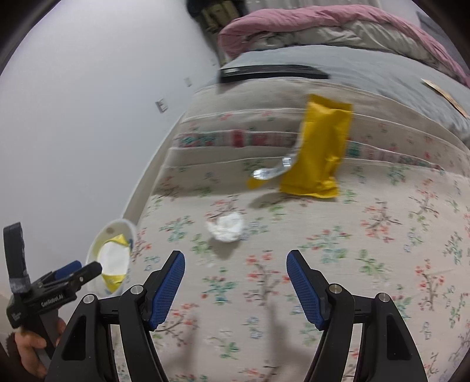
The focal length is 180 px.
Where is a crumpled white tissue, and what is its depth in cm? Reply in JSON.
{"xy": [226, 227], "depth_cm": 20.6}
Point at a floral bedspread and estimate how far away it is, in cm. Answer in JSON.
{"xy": [367, 250], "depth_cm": 15.2}
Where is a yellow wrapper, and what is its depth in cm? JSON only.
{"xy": [318, 150], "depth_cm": 18.5}
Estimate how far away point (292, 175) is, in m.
0.200
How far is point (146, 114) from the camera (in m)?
0.861
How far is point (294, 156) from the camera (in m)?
0.189
